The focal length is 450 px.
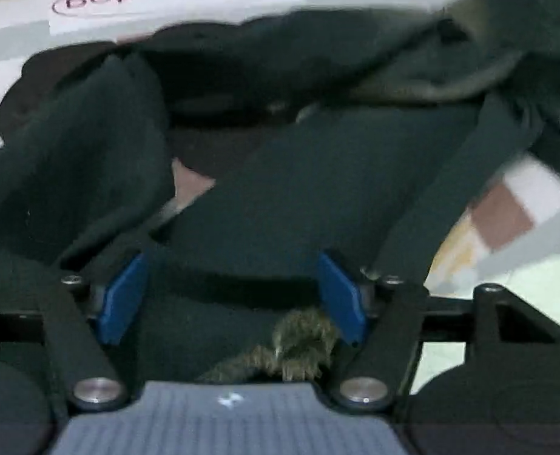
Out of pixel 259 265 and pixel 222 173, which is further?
pixel 222 173

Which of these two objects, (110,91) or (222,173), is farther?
(222,173)

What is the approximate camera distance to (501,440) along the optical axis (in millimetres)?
53

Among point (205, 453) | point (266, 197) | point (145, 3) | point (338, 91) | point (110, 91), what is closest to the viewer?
point (205, 453)

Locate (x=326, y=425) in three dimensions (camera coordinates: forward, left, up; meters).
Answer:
(0.059, -0.007, -0.028)

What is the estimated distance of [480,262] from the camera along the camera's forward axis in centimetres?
31.1

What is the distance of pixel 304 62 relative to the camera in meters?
0.329

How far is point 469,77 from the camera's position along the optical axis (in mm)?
358

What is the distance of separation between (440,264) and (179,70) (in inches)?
8.97

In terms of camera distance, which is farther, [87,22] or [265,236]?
[87,22]

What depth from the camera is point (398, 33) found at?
0.353 meters

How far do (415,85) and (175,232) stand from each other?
22.5cm

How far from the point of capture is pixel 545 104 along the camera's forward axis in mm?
365

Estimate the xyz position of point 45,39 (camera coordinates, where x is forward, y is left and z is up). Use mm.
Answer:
(370, 225, 177)

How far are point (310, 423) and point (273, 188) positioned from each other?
250 millimetres

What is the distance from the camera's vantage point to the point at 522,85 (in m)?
0.363

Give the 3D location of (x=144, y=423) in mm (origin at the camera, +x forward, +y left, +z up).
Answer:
(57, 18, -27)

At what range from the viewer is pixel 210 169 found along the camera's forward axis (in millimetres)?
312

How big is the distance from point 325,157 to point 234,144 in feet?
0.221

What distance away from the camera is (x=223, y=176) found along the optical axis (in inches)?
12.23

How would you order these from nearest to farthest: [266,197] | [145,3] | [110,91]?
[110,91] < [266,197] < [145,3]

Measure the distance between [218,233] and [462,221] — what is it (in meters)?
0.184

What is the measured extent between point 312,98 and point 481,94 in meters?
0.153
